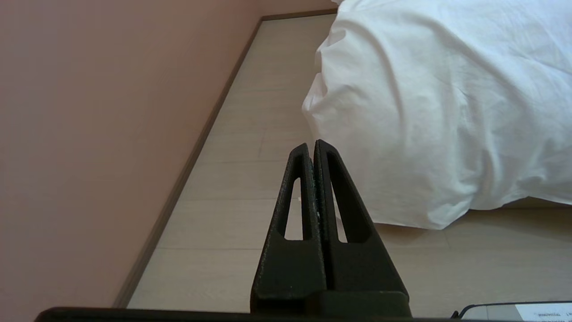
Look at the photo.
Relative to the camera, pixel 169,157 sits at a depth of 102.0 centimetres.
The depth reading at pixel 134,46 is 85.7 centimetres.
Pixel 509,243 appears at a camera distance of 75.2 centimetres.
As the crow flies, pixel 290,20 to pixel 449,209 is 235.2 centimetres.
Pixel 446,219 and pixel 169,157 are 87.1 centimetres apart.
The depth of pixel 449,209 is 64.2 centimetres.
